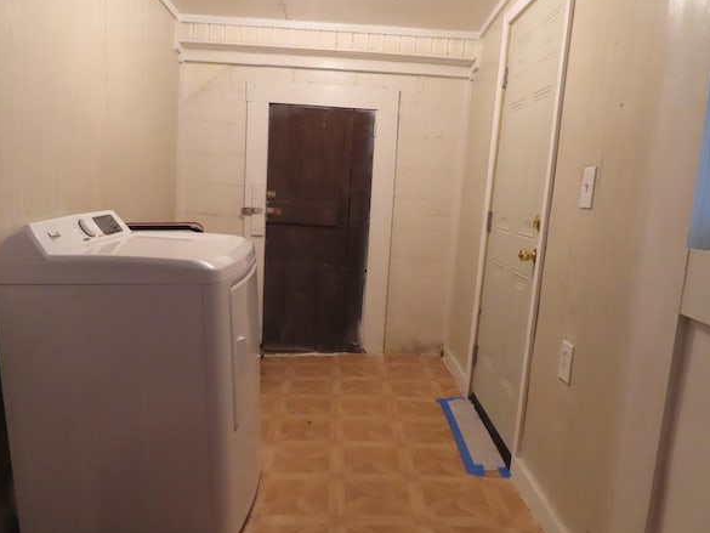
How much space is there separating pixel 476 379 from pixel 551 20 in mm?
1715

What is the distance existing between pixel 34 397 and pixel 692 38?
175 centimetres

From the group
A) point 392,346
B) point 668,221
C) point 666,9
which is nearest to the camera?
point 668,221

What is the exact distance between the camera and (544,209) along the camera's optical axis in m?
1.72

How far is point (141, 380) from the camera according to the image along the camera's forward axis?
1272 millimetres

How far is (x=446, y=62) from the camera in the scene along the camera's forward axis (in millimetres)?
3015

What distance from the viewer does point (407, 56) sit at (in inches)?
117

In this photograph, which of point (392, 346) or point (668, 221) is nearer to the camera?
point (668, 221)

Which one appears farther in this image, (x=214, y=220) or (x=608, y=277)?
(x=214, y=220)

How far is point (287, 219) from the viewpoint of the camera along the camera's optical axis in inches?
121

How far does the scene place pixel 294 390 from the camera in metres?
2.60

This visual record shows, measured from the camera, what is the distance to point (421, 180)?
3.13 metres

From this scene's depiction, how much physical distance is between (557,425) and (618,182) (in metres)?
0.80

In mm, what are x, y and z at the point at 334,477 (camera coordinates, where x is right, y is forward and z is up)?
(-81, 1811, -830)

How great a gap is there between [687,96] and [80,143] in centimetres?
190

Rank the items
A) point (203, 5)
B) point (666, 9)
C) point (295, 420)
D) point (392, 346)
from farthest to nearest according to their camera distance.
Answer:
point (392, 346) > point (203, 5) > point (295, 420) > point (666, 9)

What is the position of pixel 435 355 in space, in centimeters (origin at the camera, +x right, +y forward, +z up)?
(56, 327, -62)

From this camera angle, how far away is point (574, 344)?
148cm

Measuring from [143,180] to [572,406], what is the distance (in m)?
2.22

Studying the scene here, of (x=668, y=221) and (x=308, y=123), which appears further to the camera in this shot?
(x=308, y=123)

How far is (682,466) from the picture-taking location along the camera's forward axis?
2.91 feet

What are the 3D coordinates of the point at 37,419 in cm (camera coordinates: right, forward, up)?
(-89, 128, -43)

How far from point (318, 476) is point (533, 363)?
3.07 feet
